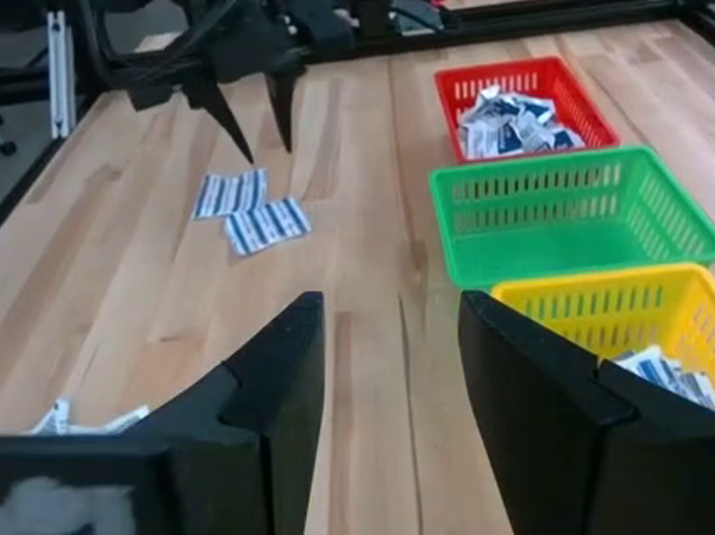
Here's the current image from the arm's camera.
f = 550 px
Range to the striped packet located at (261, 227)? Reply in plain English. -> Depth: 17.8 inches.
How big is the striped packet located at (261, 227) along its longest side? Reply in plain English. -> It's 2.5 inches long.
If you stretched a string from the yellow bin located at (619, 312) straight to the striped packet located at (261, 227), how long would it be? Reply in plain English. -> Best guess: 10.7 inches.
